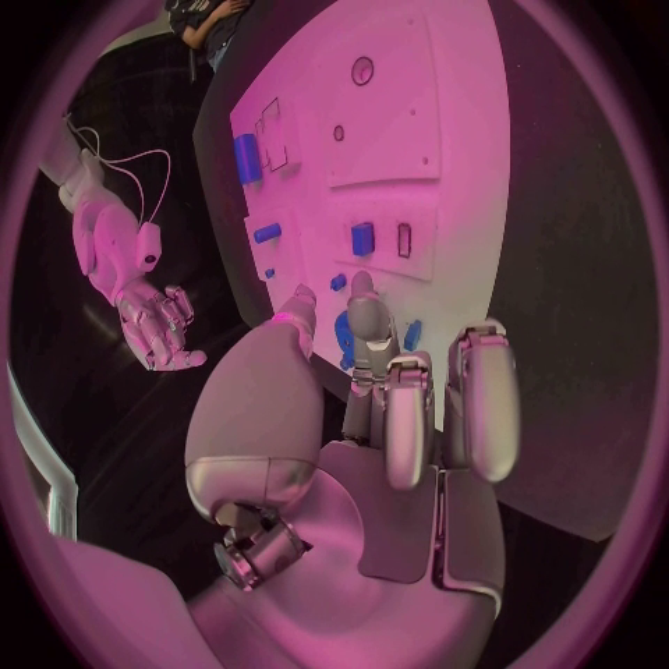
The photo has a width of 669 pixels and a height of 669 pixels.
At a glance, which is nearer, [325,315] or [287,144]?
[287,144]

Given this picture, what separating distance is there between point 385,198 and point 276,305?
29.1 centimetres

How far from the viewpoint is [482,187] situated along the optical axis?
9.0cm

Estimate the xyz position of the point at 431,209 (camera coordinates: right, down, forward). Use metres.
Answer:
(0.072, -0.076, 0.120)

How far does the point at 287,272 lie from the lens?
278 millimetres

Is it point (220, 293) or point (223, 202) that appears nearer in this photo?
point (223, 202)

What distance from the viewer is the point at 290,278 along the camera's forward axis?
0.28 metres

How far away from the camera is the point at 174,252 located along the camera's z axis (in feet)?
2.42

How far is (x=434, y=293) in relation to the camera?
0.15 meters

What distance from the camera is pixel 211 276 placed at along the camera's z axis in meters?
0.90

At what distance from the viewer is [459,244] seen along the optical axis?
0.393 feet

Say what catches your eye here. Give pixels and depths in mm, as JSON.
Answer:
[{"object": "disc", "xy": [344, 339], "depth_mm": 240}]

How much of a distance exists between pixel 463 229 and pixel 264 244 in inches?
11.23

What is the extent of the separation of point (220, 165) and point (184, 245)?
0.71 m

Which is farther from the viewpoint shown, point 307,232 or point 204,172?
point 204,172

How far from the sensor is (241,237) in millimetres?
372

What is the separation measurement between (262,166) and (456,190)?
0.24m

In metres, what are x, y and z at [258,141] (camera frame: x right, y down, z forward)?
(-0.110, -0.217, 0.197)
